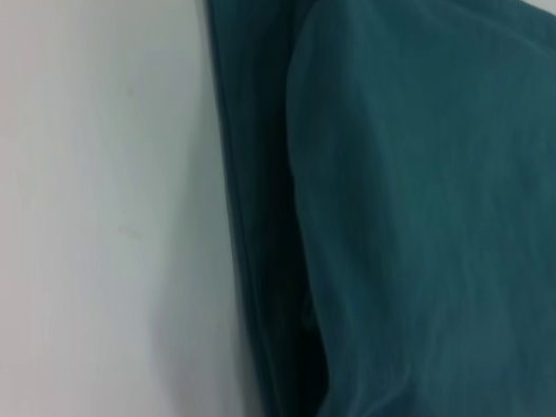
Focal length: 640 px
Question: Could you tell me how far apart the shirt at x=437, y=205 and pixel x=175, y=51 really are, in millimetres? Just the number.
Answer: 112

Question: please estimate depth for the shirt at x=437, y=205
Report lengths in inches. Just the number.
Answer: 9.6

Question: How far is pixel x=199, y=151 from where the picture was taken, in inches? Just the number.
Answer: 8.5

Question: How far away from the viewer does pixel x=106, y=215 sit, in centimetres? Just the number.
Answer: 18.9

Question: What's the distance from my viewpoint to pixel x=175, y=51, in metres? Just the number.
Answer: 0.223

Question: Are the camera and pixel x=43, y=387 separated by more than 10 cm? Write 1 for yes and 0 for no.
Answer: 1

